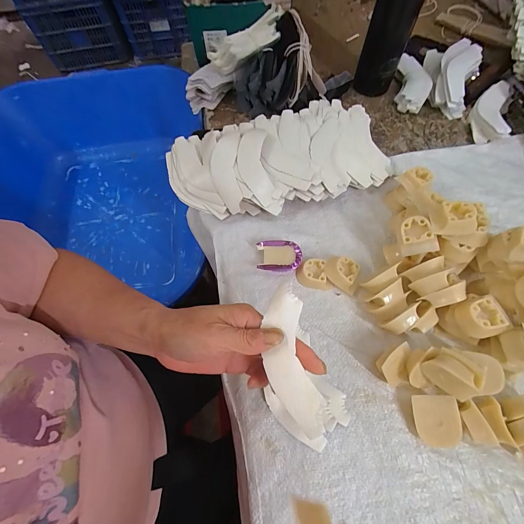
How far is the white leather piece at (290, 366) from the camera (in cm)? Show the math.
Edges: (279, 288), (312, 439)
True size ≈ 11.9 cm
Size in pixels = √((312 − 279)² + (439 − 288)²) = 155 px
Focal length ≈ 290 px
Distance from the camera = focal length × true size ÷ size in pixels = 290 × 11.9 ÷ 155 = 22.3 cm
